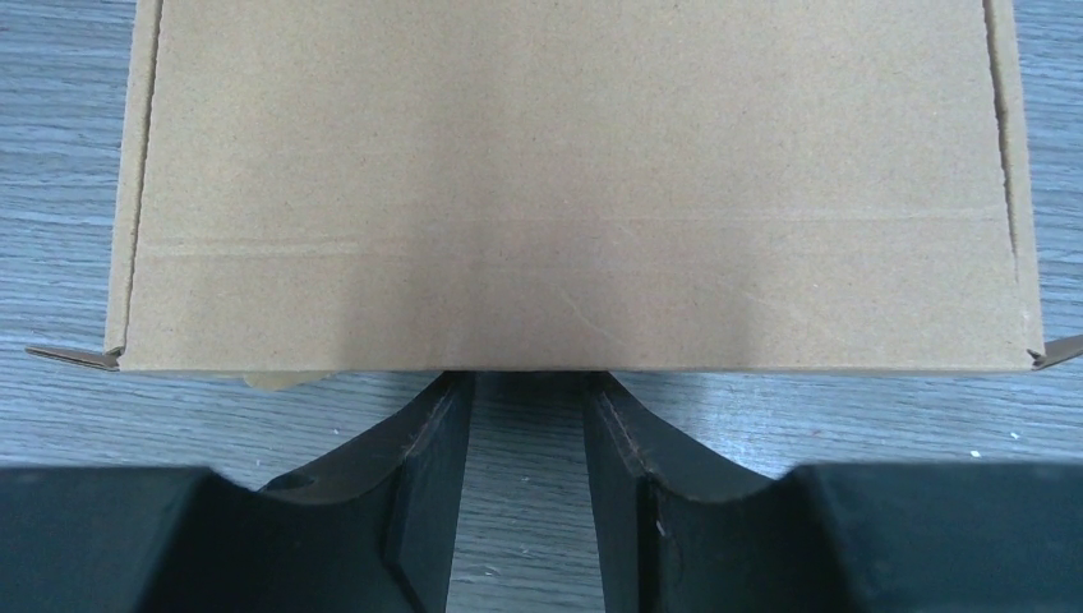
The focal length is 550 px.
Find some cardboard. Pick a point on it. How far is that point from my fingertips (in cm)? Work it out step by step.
Where the fingertips would meet: pixel (523, 380), depth ≈ 14.9 cm
Cardboard: pixel (690, 184), depth ≈ 12.1 cm
Forward = object depth − fingertip depth = 12.1 − 14.9 = -2.8 cm
Right of the fingertips ≈ 3.7 cm
Down from the fingertips ≈ -4.6 cm
Total distance = √(forward² + right² + down²) = √((-2.8)² + 3.7² + (-4.6)²) = 6.5 cm
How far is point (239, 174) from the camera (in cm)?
12.4
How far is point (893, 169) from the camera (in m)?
0.119
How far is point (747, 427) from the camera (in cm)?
15.0
